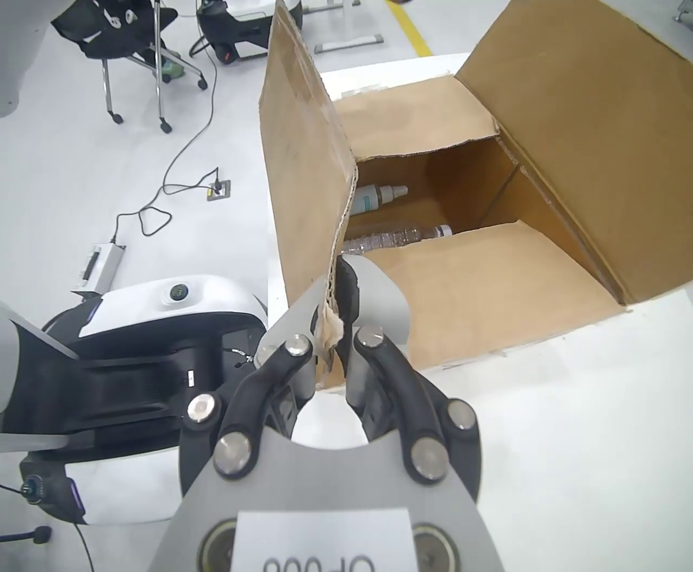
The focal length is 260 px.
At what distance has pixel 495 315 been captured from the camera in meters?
0.19

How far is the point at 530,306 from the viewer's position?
192mm

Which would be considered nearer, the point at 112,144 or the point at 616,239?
the point at 616,239

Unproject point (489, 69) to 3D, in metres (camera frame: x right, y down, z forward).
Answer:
(0.155, -0.234, 0.264)

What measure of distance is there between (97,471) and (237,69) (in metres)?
2.22

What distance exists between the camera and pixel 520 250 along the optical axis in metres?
0.23

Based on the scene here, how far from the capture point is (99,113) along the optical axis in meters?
1.53

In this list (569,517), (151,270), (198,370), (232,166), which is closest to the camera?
(569,517)

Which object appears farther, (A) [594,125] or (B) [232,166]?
(B) [232,166]

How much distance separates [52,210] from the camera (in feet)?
4.05

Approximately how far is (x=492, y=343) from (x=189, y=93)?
2225mm

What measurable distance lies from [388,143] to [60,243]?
171.6 cm

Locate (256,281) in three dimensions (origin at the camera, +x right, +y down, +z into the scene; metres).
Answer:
(-0.372, -0.015, 1.047)

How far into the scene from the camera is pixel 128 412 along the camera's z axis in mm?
603

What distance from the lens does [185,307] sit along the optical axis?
2.143ft

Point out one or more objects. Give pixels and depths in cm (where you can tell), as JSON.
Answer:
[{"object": "clear bottle", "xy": [391, 239]}, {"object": "small bottle", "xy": [376, 196], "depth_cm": 37.5}]

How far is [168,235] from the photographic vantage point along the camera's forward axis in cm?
115.4

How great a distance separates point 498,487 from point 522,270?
0.781 ft
